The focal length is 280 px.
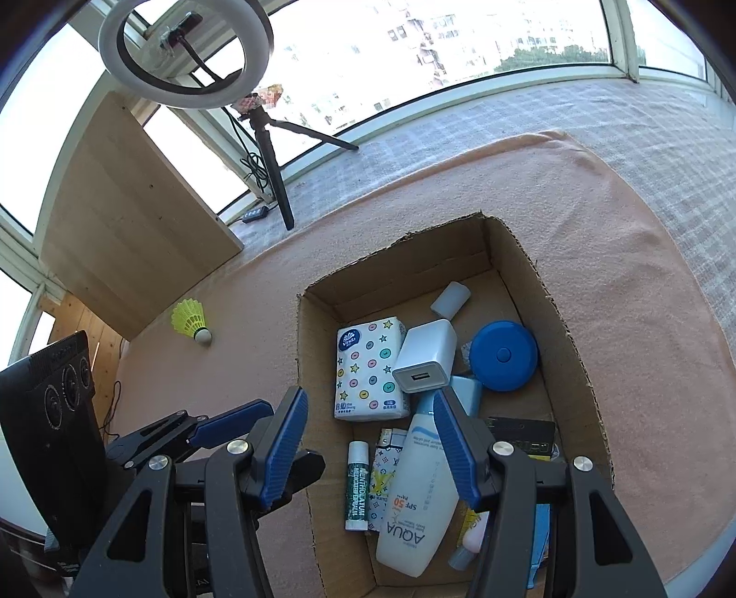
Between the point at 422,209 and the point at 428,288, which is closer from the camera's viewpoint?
the point at 428,288

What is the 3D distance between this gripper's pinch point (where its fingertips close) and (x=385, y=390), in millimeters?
64

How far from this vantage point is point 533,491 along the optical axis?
0.054m

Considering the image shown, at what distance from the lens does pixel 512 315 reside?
200 millimetres

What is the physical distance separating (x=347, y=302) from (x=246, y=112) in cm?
31.9

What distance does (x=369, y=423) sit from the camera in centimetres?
21.3

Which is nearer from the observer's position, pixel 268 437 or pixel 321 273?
pixel 268 437

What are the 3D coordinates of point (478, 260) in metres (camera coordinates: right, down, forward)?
(0.090, -0.048, 0.219)

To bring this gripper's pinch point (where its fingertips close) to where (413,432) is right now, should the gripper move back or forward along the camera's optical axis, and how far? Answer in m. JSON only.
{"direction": "forward", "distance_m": 0.045}

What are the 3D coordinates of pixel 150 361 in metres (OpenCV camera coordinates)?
(-0.484, 0.094, 0.484)

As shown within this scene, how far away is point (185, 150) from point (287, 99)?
0.224 metres

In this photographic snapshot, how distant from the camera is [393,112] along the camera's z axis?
0.420 m

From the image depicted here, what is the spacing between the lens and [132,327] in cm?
57.2

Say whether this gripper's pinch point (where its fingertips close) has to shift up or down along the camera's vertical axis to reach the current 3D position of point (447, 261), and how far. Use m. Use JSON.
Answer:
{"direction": "up", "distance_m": 0.082}

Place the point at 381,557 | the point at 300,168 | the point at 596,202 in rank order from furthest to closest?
the point at 300,168
the point at 596,202
the point at 381,557

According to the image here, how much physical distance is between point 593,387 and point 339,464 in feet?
0.642

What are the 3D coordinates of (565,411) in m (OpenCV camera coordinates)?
(0.122, 0.058, 0.138)

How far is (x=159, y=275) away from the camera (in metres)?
0.468

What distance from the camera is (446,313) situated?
21.6cm

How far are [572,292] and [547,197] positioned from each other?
116 mm

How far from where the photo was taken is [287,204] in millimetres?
391

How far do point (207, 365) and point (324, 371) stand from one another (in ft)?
0.817

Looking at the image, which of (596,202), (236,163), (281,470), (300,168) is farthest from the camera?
(300,168)

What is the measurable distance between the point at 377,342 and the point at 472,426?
128 millimetres

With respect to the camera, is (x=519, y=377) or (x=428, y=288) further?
(x=428, y=288)

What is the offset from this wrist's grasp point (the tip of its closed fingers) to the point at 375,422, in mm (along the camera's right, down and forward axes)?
(4, 45, 81)

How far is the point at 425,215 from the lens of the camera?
29.4 cm
